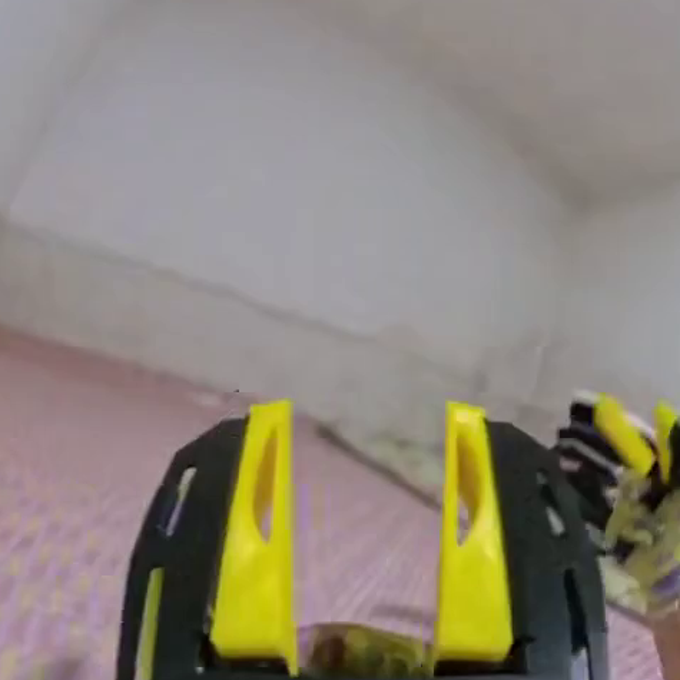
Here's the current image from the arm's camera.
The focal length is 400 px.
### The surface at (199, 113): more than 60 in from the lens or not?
Yes

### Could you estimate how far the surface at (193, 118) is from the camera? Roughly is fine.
~221 cm

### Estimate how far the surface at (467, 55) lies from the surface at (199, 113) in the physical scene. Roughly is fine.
~180 cm

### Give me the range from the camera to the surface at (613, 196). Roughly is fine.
~294 cm

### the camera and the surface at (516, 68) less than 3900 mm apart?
Yes

